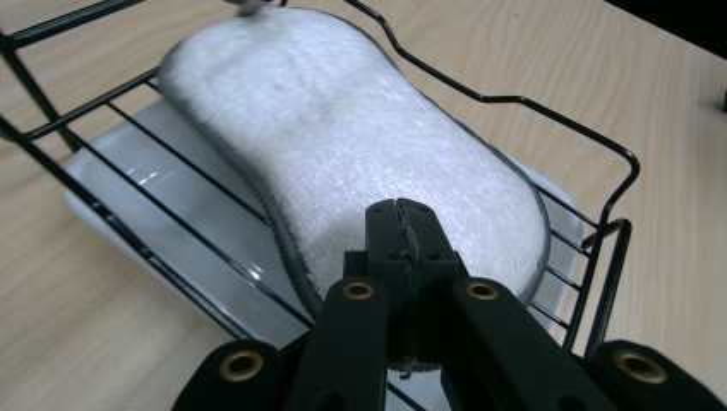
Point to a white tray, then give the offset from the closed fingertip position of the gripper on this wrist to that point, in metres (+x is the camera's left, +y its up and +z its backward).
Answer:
[127, 208], offset (0.100, 0.007, -0.028)

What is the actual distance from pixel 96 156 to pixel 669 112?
1.196ft

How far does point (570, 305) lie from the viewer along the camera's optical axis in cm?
17.3

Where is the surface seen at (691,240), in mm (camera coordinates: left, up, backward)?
(-188, -20, -212)

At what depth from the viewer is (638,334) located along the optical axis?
17.2 centimetres

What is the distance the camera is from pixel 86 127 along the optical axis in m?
0.177

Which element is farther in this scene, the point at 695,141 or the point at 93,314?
the point at 695,141

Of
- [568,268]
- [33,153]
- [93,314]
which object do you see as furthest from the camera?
[568,268]

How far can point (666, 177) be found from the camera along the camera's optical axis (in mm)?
238

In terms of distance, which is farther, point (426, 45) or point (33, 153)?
point (426, 45)

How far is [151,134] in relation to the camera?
0.513 ft

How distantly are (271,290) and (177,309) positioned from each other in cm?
3.6

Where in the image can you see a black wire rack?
(633, 168)

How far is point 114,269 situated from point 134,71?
11.7 centimetres

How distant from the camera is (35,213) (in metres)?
0.150

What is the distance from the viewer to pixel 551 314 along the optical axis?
167 millimetres

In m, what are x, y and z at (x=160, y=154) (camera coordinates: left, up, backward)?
(0.088, 0.022, -0.160)

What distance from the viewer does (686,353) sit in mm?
172

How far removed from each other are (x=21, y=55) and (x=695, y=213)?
390 millimetres
